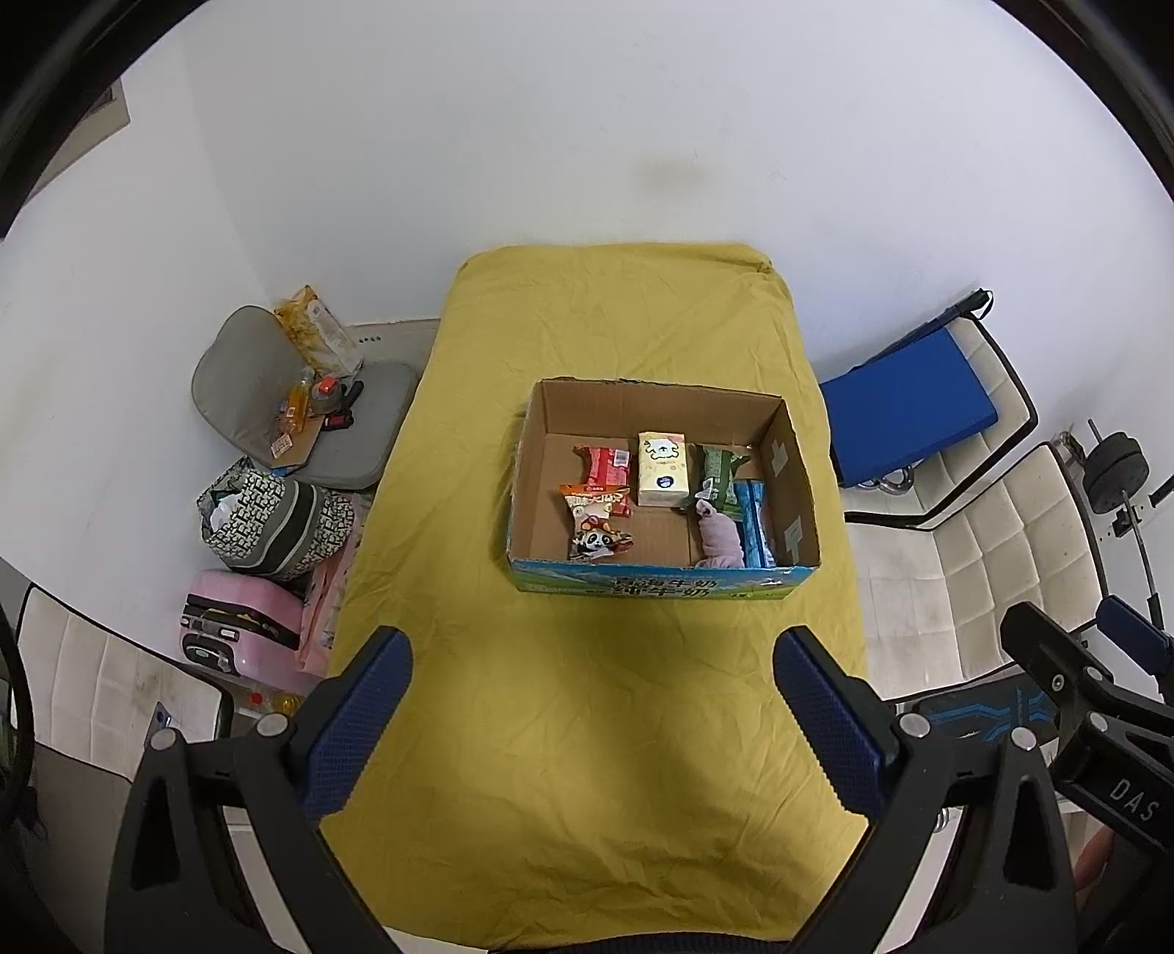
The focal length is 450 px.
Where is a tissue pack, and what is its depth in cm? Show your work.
Location: (662, 470)
Endpoints: (663, 507), (664, 432)
Span in the image = √((664 − 663)² + (507 − 432)²) = 75 px
True span ≈ 9.6 cm
Depth = focal length × true span ÷ span in the image = 450 × 9.6 ÷ 75 = 57.6 cm
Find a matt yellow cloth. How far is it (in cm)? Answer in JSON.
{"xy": [602, 726], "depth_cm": 42.2}
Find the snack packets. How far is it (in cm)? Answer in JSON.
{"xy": [599, 514], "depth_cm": 48.8}
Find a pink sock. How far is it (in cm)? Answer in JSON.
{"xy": [717, 539], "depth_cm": 49.2}
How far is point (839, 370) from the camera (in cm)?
101.9
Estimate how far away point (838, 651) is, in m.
0.46
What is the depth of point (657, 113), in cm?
56.3
